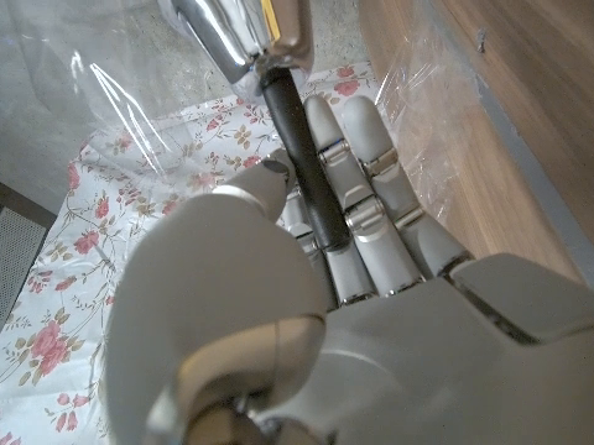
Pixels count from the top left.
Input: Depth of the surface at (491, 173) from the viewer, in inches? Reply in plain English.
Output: From the viewpoint of this photo, the surface at (491, 173) is 9.8 inches away.
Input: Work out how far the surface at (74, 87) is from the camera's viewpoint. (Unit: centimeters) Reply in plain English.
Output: The distance between the lens and the surface at (74, 87) is 94.3 centimeters.
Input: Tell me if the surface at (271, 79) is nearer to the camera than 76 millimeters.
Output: Nope.
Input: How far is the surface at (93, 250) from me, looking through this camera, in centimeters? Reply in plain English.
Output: Relative to the camera, the surface at (93, 250) sits at a depth of 66.2 centimeters.
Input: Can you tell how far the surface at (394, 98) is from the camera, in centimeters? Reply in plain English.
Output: The surface at (394, 98) lies at roughly 55.0 centimeters from the camera.
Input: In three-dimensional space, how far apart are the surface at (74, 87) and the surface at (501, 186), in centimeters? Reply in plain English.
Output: The distance separating the surface at (74, 87) and the surface at (501, 186) is roughly 118.8 centimeters.
